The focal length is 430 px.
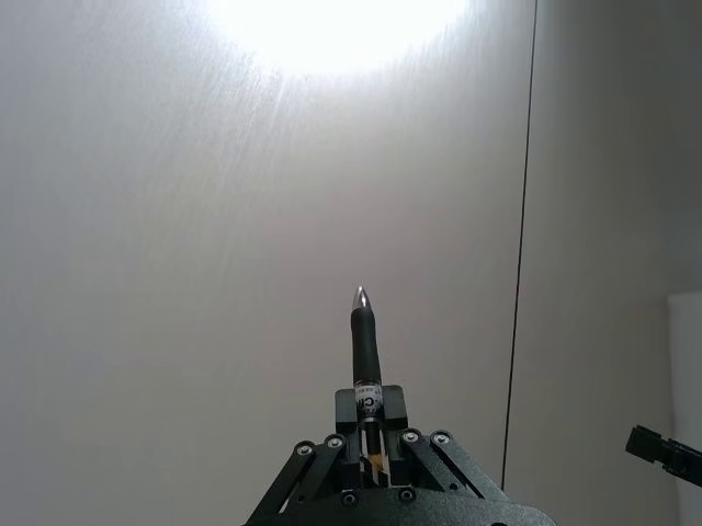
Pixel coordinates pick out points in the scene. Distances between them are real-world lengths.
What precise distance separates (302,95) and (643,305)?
0.732 meters

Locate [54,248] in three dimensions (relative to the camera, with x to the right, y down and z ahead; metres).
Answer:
(-0.235, -0.007, 0.337)

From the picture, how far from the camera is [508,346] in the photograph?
0.586m

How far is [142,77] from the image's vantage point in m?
0.405

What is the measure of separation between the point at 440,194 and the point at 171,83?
35.1 centimetres

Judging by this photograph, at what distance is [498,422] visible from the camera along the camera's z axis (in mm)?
544

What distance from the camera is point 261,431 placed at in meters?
0.389

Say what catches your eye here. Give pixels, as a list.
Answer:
- black pen (364, 351)

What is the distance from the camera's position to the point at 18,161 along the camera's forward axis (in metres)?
0.337

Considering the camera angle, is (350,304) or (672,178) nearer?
(350,304)

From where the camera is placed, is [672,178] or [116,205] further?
[672,178]

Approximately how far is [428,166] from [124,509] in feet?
1.625

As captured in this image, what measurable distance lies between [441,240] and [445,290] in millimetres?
67

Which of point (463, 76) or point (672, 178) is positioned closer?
point (463, 76)

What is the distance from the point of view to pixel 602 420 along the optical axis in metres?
0.657

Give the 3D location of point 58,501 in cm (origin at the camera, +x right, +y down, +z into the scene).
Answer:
(-20.9, 17.4, 30.4)

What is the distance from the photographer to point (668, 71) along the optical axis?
45.78 inches

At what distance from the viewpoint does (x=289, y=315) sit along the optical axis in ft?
1.410
